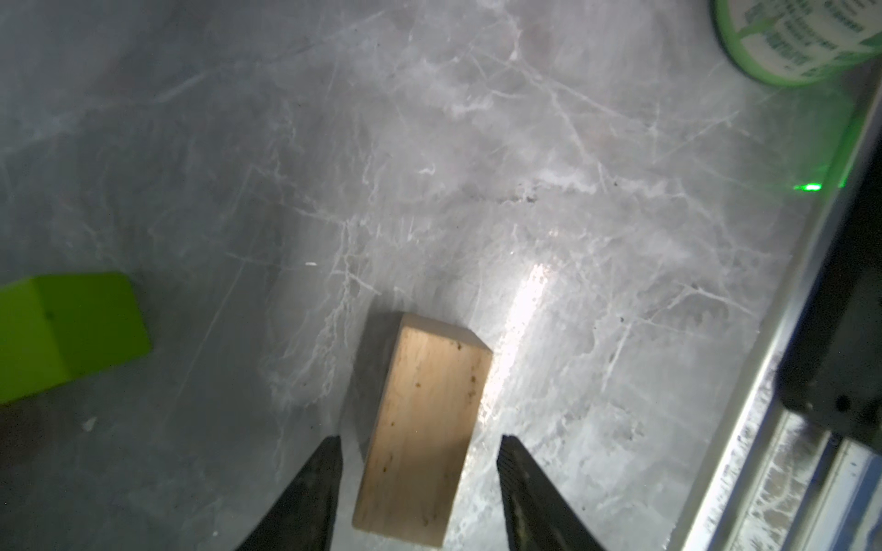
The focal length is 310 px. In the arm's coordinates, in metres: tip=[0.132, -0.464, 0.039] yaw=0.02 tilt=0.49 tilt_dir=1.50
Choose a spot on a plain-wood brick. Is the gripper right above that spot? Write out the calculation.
Plain-wood brick: at (425, 430)
Spot straight below the gripper: (432, 450)
Error right in the image ≈ -0.002 m
Error up in the image ≈ 0.009 m
Image right, in the arm's axes = (cos(yaw), sin(yaw)) = (cos(0.02), sin(0.02)) = (1.000, 0.020)
Image up, in the arm's axes = (-sin(yaw), cos(yaw)) = (-0.020, 1.000)
Move = error right · image right + error up · image up = -0.002 · (1.000, 0.020) + 0.009 · (-0.020, 1.000) = (-0.002, 0.009) m
Goal = tip + move = (0.132, -0.464) + (-0.002, 0.009) = (0.130, -0.455) m
Length of the move = √((-0.002)² + 0.009²) = 0.009 m
Lined up (within 0.02 m)? 0.009 < 0.02, so yes
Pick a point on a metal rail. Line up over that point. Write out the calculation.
Metal rail: at (756, 372)
Spot straight below the gripper: (432, 450)
Error right in the image ≈ 0.136 m
Error up in the image ≈ 0.013 m
Image right, in the arm's axes = (cos(yaw), sin(yaw)) = (cos(0.02), sin(0.02)) = (1.000, 0.020)
Image up, in the arm's axes = (-sin(yaw), cos(yaw)) = (-0.020, 1.000)
Move = error right · image right + error up · image up = 0.136 · (1.000, 0.020) + 0.013 · (-0.020, 1.000) = (0.136, 0.016) m
Goal = tip + move = (0.132, -0.464) + (0.136, 0.016) = (0.268, -0.448) m
Length of the move = √(0.136² + 0.016²) = 0.137 m
Lined up before the move (within 0.02 m)? 0.137 ≥ 0.02, so no
